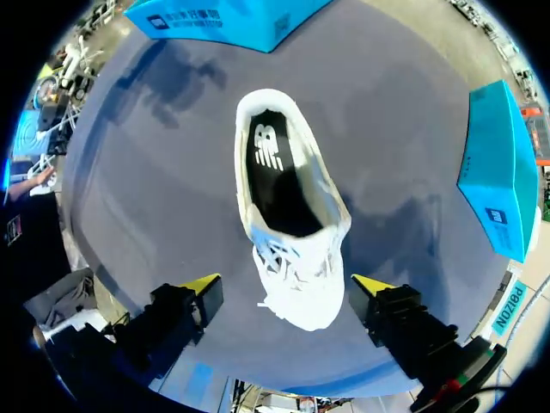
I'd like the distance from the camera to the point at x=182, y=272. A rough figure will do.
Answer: Around 25 cm.
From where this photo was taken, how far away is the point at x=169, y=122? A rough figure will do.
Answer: Around 22 cm.
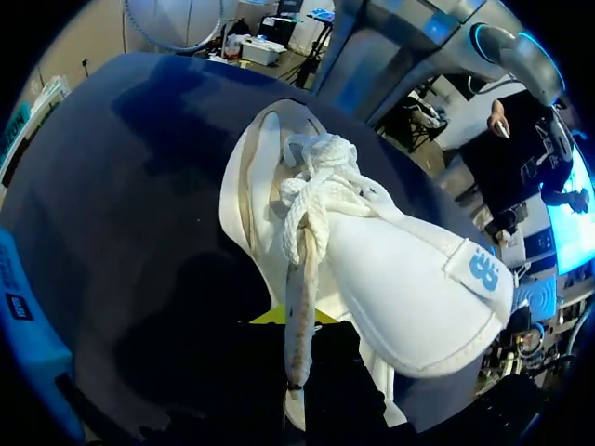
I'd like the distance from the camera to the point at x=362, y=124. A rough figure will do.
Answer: Around 38 cm.
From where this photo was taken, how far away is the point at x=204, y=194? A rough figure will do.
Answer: Around 23 cm.
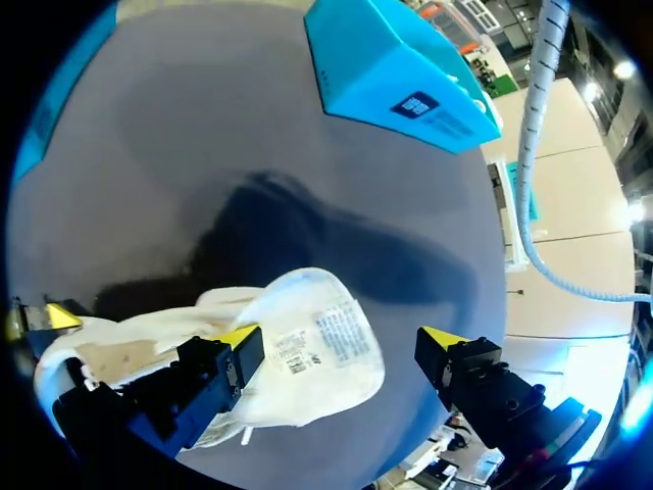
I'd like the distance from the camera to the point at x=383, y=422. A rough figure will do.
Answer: Around 25 cm.
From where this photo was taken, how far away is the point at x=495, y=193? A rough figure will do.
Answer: Around 120 cm.
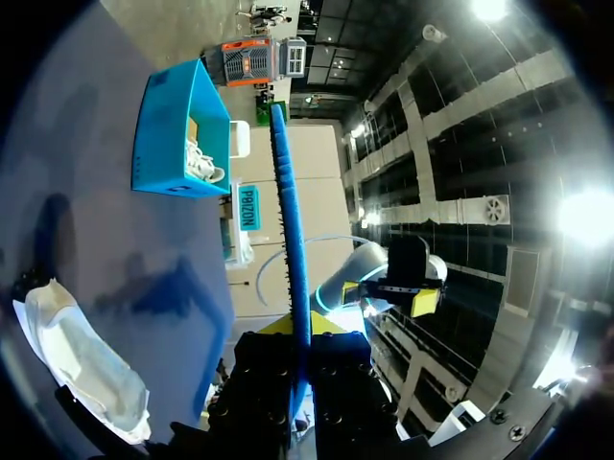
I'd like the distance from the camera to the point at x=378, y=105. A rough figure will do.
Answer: Around 530 cm.
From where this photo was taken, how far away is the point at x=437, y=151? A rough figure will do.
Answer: Around 377 cm.
